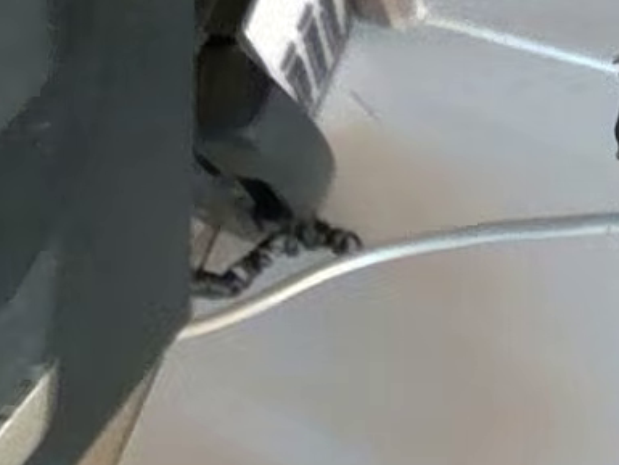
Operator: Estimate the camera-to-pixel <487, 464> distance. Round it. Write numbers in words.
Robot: sixty-one centimetres
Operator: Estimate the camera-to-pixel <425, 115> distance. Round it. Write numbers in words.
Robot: sixty-six centimetres
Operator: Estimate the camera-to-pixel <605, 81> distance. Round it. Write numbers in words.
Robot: sixty-four centimetres
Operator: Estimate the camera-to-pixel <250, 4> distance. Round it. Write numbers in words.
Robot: forty-seven centimetres
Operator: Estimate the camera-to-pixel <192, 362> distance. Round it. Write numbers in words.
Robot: sixty-six centimetres
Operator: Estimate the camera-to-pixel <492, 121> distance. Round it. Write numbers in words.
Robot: sixty-five centimetres
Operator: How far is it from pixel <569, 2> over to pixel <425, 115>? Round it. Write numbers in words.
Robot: twelve centimetres
